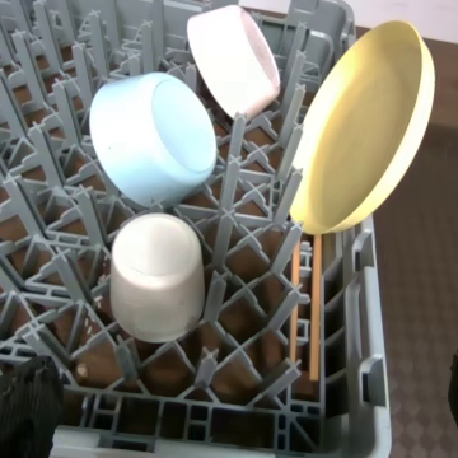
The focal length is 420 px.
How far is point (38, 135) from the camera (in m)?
0.334
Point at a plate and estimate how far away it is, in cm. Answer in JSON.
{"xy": [364, 125], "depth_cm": 36.6}
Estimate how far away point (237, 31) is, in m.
0.391
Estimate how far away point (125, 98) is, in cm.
32.2
